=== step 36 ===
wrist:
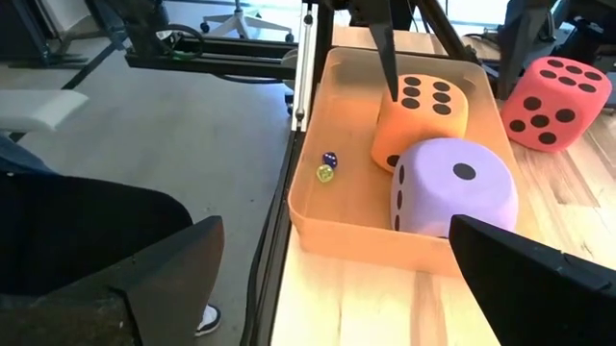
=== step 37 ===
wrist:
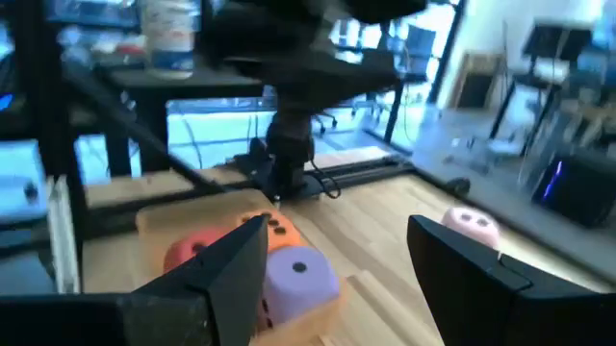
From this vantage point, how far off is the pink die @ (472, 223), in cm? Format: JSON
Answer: {"estimate_cm": 50.5}
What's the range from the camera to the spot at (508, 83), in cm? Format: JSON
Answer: {"estimate_cm": 376.5}
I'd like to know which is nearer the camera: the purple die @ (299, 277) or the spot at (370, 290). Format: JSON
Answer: {"estimate": "purple die @ (299, 277)"}
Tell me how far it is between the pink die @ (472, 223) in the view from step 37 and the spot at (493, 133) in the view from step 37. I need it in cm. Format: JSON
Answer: {"estimate_cm": 407.4}
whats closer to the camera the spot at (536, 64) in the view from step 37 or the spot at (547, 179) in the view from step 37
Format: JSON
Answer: {"estimate": "spot at (547, 179) in the view from step 37"}
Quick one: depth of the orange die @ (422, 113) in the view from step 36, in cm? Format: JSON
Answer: {"estimate_cm": 28.0}
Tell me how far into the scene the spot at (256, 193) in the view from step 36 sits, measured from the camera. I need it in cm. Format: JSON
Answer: {"estimate_cm": 132.7}
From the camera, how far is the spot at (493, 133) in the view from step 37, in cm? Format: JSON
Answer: {"estimate_cm": 397.8}
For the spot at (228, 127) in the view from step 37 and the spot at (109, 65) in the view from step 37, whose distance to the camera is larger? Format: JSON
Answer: {"estimate": "spot at (228, 127) in the view from step 37"}
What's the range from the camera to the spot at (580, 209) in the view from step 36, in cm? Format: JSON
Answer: {"estimate_cm": 31.7}
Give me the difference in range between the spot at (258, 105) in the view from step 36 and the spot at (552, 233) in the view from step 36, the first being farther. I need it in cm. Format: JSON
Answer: {"estimate_cm": 143.6}
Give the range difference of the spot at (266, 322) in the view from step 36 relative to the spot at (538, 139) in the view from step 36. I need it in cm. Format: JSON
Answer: {"estimate_cm": -12.0}
